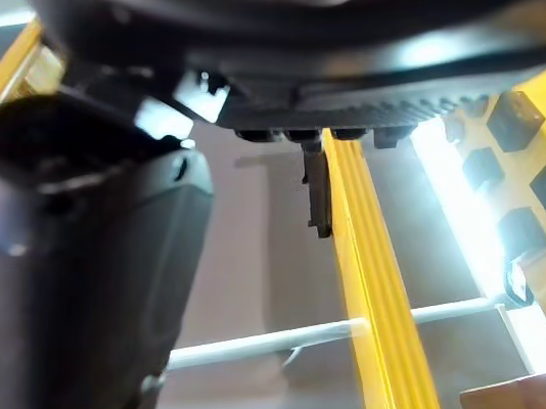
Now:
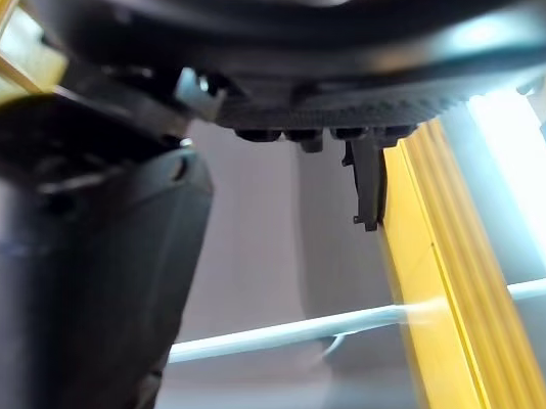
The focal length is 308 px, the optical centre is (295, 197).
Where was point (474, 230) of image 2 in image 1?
[364, 203]
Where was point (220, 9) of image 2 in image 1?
on the gripper
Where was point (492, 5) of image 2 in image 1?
on the gripper
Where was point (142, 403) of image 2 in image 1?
on the gripper
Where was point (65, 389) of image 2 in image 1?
on the gripper
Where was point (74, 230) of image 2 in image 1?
on the gripper
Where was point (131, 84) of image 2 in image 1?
on the gripper
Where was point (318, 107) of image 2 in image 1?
on the gripper
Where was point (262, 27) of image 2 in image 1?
on the gripper
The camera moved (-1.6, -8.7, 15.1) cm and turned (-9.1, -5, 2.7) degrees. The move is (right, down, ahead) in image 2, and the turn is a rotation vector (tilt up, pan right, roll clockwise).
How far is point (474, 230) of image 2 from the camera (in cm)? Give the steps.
Same point in image 1: (364, 203)
Lens distortion: small
With the camera's turn undone = (364, 203) rotated by (9.1, 5, -2.7) degrees = (393, 149)
Shift in x = 393 - 474 = -81 px
Pixels from centre = 393 - 295 = 98 px
Depth = (focal length × move right - pixels from centre × move ahead) / shift = (308 × (-1.6) - 98 × 15.1) / (-81) = (-492.8 - 1479.8) / (-81) = -1972.6 / (-81) = 24.4 cm
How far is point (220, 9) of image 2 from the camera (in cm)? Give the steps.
Same point in image 1: it moves with the camera, so can't triangulate
Depth ≈ 4.1 cm
